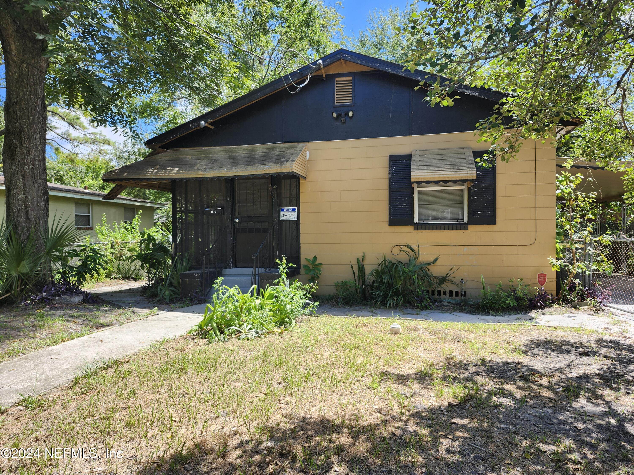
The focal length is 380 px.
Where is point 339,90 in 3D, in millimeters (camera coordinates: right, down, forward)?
(480, -3199, 8180)

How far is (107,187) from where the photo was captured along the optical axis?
1085 inches

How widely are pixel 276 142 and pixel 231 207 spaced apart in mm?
1798

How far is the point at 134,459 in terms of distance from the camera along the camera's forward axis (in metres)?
2.28

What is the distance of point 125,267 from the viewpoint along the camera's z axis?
11945 mm

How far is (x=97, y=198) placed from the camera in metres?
15.6

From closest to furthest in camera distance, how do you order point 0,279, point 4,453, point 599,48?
1. point 4,453
2. point 599,48
3. point 0,279

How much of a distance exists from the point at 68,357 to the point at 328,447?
10.6 feet

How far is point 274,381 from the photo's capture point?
3402 mm

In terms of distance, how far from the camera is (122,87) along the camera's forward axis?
919 centimetres

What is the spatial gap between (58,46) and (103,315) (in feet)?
14.1

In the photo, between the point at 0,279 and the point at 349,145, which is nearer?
the point at 0,279

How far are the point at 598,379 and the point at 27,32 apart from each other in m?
9.57

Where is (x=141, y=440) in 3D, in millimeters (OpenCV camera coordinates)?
(-1152, 1332, 2467)

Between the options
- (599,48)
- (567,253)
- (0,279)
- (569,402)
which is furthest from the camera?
(567,253)

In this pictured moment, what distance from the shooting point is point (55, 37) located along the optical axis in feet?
19.6

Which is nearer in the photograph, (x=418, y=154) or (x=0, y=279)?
(x=0, y=279)

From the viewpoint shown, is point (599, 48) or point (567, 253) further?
point (567, 253)

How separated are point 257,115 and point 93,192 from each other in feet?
35.2

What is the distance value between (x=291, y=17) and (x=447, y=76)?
16544mm

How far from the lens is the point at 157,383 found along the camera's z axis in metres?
3.33

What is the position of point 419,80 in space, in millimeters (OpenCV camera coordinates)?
(2043, -3120, 7492)

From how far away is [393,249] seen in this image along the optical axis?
25.7 feet
